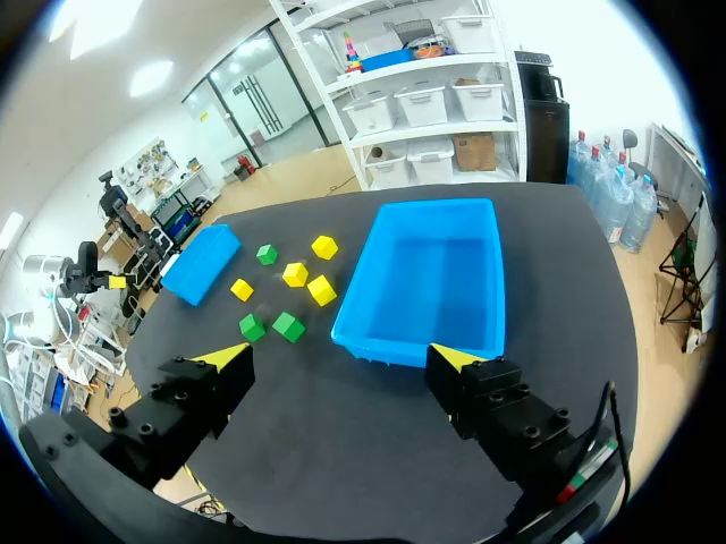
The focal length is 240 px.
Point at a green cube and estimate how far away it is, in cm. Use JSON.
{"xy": [286, 325], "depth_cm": 33.3}
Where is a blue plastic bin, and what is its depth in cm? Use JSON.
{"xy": [205, 257], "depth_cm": 51.9}
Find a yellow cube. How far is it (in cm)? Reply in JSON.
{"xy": [321, 289], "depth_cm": 35.6}
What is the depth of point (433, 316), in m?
0.28
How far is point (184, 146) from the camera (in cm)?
403.3
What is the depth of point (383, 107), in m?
1.19
